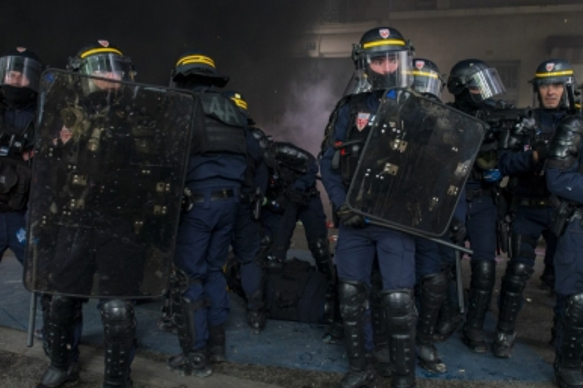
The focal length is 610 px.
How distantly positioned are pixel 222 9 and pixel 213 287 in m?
10.3

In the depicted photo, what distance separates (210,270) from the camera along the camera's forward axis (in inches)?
148

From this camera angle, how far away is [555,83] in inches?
170

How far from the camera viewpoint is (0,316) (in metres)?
4.60

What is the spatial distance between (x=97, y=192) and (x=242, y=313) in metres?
2.28

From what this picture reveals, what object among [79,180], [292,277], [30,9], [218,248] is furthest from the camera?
[30,9]

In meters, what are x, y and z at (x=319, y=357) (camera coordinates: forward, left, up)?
(3.84, -0.18, -1.04)

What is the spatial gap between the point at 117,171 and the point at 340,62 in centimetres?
1344

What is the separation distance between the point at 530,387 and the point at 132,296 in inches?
88.1

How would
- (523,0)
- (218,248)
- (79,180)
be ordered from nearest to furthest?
(79,180), (218,248), (523,0)

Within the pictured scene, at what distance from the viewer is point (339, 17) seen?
16.0 m

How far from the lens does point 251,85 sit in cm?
1437

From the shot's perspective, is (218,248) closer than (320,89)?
Yes

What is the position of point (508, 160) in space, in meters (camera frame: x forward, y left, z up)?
(4.02, -1.45, 0.22)

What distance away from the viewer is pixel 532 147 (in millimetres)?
3800

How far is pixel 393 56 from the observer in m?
3.32

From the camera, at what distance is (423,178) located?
3063mm

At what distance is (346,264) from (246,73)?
11450 mm

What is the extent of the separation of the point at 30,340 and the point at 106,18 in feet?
31.3

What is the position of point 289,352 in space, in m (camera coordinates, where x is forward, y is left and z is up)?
(3.93, 0.01, -1.03)

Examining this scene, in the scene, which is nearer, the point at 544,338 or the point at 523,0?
the point at 544,338

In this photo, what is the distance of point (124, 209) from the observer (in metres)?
2.92

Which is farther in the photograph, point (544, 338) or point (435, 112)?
point (544, 338)
